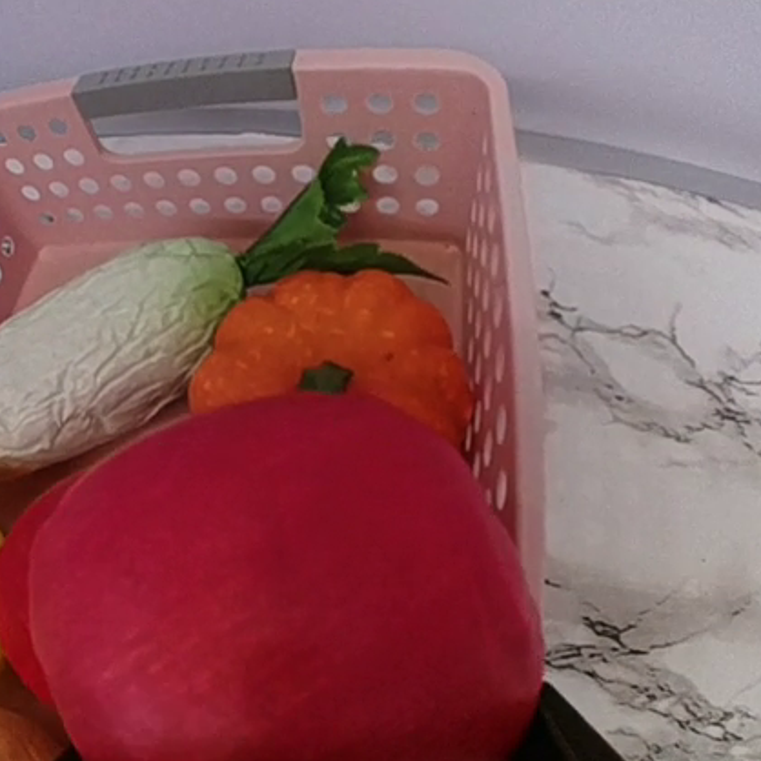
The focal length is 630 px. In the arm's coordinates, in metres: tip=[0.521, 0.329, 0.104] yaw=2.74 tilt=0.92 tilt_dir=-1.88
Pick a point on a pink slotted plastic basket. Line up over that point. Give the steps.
Pink slotted plastic basket: at (15, 199)
Going straight down, the gripper lands at: (334, 722)
Gap right in the image: about -0.138 m
Gap up in the image: about 0.190 m
Image right, in the arm's axes = (cos(yaw), sin(yaw)) = (cos(2.74), sin(2.74)) = (-0.920, 0.391)
Image up, in the arm's axes = (-sin(yaw), cos(yaw)) = (-0.391, -0.920)
Move = gap right * image right + gap up * image up = -0.138 * (-0.920, 0.391) + 0.190 * (-0.391, -0.920) = (0.053, -0.229) m
Target = tip + move = (0.521, 0.329) + (0.053, -0.229) = (0.574, 0.100) m
Distance to move = sqrt(0.053^2 + (-0.229)^2) = 0.235 m
Lined up before moving (within 0.02 m)? 0.235 >= 0.02, so no
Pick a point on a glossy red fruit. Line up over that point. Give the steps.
Glossy red fruit: at (286, 621)
Going straight down, the gripper lands at: (334, 722)
Gap right in the image: about 0.000 m
Gap up in the image: about 0.013 m
Image right, in the arm's axes = (cos(yaw), sin(yaw)) = (cos(2.74), sin(2.74)) = (-0.920, 0.391)
Image up, in the arm's axes = (-sin(yaw), cos(yaw)) = (-0.391, -0.920)
Move = gap right * image right + gap up * image up = 0.000 * (-0.920, 0.391) + 0.013 * (-0.391, -0.920) = (-0.005, -0.012) m
Target = tip + move = (0.521, 0.329) + (-0.005, -0.012) = (0.516, 0.317) m
Distance to move = sqrt((-0.005)^2 + (-0.012)^2) = 0.013 m
Lined up before moving (within 0.02 m)? 0.013 < 0.02, so yes
